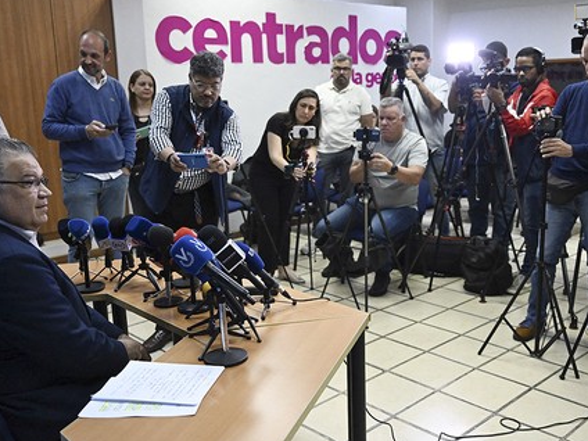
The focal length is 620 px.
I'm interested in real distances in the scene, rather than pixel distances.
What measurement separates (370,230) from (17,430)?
9.86 ft

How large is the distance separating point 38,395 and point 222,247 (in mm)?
664

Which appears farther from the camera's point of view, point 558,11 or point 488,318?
point 558,11

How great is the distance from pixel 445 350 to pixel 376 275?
3.69 feet

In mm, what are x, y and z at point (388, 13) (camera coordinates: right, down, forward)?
(1123, -2440, 7218)

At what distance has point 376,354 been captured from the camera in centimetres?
335

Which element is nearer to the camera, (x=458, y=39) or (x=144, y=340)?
(x=144, y=340)

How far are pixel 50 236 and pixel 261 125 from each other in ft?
7.24

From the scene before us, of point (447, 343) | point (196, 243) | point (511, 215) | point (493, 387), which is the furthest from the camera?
point (511, 215)

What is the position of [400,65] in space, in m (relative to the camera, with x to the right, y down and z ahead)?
(0.78, -1.13, 4.47)

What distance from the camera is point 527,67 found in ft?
14.1

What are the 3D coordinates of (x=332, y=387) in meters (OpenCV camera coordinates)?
(0.19, 0.81, 3.00)

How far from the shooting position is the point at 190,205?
11.4ft

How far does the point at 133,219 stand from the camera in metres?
2.53

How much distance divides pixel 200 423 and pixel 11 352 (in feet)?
1.84

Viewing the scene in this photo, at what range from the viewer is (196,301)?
2.27 metres

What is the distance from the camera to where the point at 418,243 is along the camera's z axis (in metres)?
4.57

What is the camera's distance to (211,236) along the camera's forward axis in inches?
81.7

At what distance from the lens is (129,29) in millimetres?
5526

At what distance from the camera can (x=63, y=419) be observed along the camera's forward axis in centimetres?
168

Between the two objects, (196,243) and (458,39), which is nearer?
(196,243)

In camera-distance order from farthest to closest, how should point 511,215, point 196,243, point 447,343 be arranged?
point 511,215 → point 447,343 → point 196,243

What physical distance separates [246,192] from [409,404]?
9.90 feet
